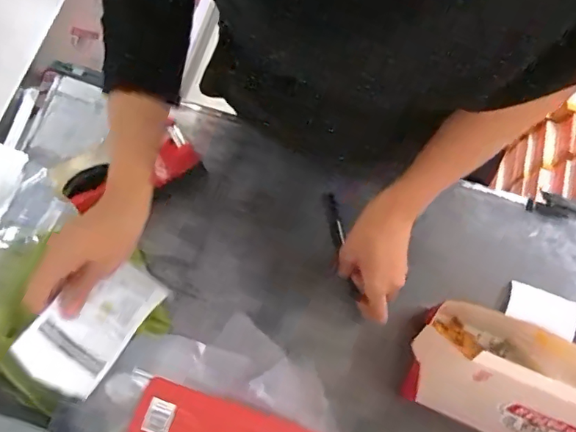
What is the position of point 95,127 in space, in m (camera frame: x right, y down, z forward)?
(-0.265, -0.122, 0.641)

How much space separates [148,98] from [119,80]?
0.031m

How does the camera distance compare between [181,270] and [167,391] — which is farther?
[181,270]

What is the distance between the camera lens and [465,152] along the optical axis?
17.52 inches

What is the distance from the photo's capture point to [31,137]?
0.623 meters

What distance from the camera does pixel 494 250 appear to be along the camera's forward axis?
61.5 cm

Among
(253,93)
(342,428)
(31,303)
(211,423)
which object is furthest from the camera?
(253,93)

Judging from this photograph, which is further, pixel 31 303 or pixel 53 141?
pixel 53 141

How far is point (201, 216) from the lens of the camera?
0.597m

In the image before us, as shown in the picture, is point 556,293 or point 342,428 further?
point 556,293

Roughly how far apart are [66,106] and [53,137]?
4.9 cm

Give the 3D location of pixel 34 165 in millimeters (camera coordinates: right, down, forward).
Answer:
(-337, -67, 614)

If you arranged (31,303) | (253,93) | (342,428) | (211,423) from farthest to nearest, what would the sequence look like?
1. (253,93)
2. (342,428)
3. (31,303)
4. (211,423)

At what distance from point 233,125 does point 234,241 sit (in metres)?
0.148

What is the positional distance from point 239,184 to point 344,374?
26.4 centimetres

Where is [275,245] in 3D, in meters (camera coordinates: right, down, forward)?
(-0.016, 0.038, 0.603)

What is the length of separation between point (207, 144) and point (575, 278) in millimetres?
492

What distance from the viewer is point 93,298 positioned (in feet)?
1.415

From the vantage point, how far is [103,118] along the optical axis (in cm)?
64.6

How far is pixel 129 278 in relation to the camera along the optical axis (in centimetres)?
44.9

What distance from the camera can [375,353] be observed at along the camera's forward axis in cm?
56.9

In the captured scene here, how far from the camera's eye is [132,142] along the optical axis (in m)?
0.409

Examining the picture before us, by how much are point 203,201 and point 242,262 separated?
0.299 ft
